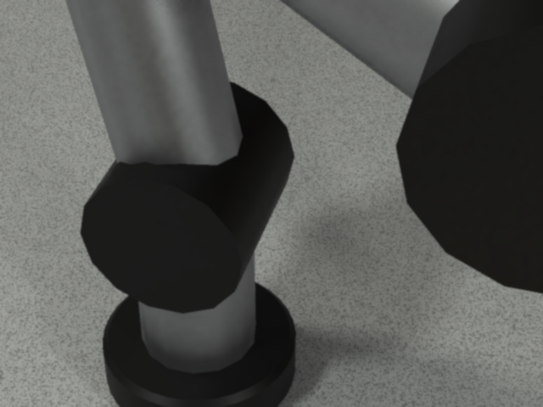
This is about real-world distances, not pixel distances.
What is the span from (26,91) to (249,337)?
40.8cm

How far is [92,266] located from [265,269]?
5.00 inches

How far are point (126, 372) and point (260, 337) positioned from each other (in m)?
0.09

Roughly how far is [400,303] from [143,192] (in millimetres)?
271

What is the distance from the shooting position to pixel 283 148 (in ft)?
2.31

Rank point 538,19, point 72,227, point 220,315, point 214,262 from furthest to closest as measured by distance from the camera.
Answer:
1. point 72,227
2. point 220,315
3. point 214,262
4. point 538,19

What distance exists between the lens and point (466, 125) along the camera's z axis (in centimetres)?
33.7

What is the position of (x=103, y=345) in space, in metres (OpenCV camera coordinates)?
(-0.108, 0.092, 0.761)

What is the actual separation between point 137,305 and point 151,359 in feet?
0.17

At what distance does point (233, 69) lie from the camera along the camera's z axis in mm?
1077

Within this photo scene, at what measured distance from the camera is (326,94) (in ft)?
3.43

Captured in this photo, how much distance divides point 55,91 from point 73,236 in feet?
0.67

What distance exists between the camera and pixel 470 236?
1.187ft

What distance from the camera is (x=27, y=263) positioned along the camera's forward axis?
2.855 ft

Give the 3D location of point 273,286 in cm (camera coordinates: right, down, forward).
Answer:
(0.2, 6.0, 85.1)

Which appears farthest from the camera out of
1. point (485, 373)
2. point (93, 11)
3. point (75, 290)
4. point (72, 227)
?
point (72, 227)

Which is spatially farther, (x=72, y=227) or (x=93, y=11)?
(x=72, y=227)

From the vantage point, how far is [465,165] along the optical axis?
34.6 centimetres

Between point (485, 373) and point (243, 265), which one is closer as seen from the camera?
point (243, 265)

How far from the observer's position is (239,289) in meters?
0.71

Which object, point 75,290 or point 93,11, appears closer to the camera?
point 93,11

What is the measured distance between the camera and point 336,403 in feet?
2.51

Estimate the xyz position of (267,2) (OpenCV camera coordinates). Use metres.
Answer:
(-0.004, -0.201, 1.173)
